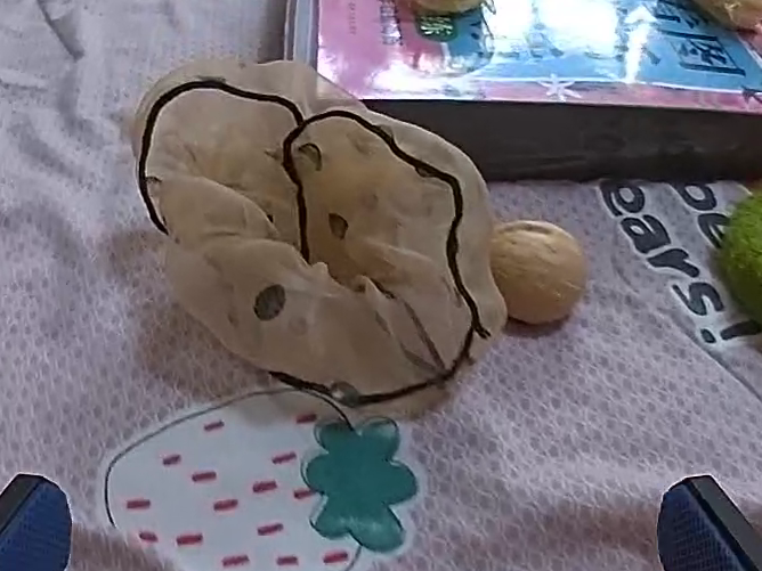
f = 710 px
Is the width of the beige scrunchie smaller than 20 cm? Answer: yes
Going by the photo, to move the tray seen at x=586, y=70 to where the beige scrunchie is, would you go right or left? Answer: left
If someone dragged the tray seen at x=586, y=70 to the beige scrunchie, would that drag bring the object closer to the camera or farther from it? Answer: closer
